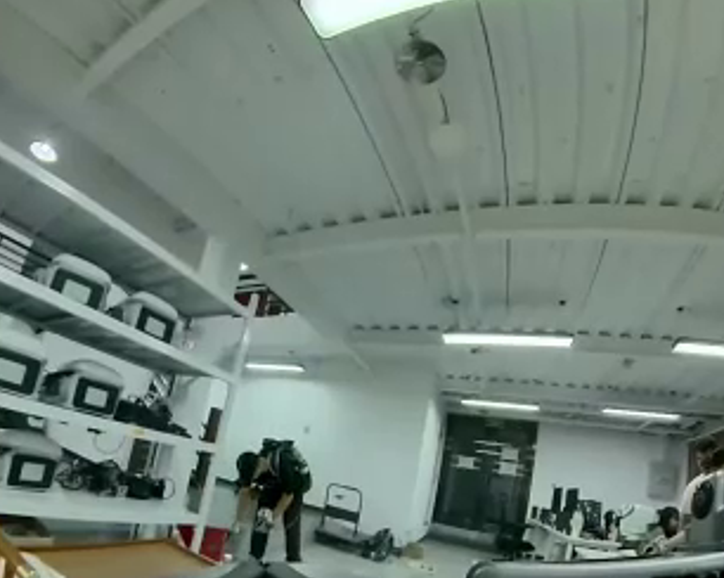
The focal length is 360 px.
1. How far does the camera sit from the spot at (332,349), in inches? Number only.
199.7
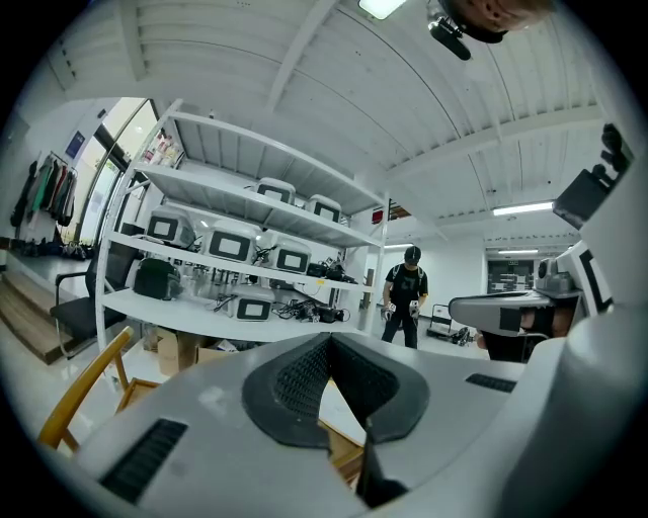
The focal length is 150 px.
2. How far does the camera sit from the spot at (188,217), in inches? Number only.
31.9
